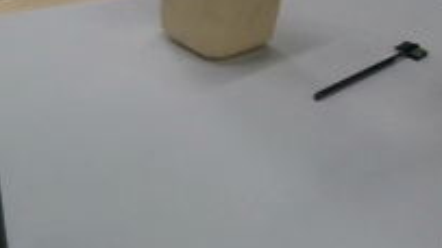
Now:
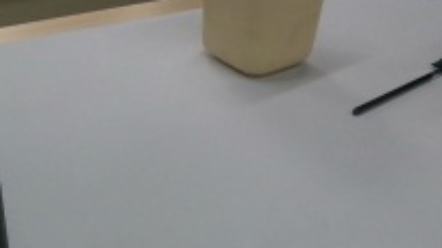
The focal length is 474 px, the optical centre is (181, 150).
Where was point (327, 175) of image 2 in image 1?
[287, 165]
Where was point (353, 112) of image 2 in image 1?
[315, 96]
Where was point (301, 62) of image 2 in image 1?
[263, 44]
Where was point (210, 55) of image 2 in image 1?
[169, 37]
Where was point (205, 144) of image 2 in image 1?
[160, 133]
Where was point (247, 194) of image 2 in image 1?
[202, 187]
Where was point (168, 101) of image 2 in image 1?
[122, 86]
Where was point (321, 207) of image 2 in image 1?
[279, 200]
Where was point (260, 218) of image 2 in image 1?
[215, 213]
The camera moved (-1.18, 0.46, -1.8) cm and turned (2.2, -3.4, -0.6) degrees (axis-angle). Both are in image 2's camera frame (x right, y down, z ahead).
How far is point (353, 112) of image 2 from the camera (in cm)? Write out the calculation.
Match in image 1: (315, 96)
Lens distortion: small
Corrected for the turn = (315, 96) rotated by (-2.2, 3.4, 0.6) degrees = (346, 115)
Shift in x = 346 − 353 = -7 px, too small to triangulate
Depth by eye ≈ 36.6 cm
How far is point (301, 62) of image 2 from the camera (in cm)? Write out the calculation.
Match in image 1: (263, 44)
Lens distortion: small
Corrected for the turn = (263, 44) rotated by (-2.2, 3.4, 0.6) degrees = (293, 63)
Shift in x = 293 − 301 = -8 px, too small to triangulate
Depth by eye ≈ 43.1 cm
